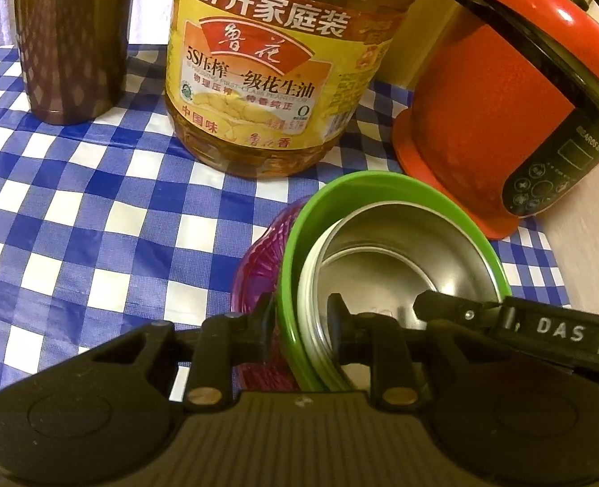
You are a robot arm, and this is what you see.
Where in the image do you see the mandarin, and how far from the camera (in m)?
no mandarin in view
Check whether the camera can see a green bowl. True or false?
true
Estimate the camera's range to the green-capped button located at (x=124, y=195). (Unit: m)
can't see any green-capped button
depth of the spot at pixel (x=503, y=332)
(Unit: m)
approximately 0.129m
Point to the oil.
(x=266, y=70)
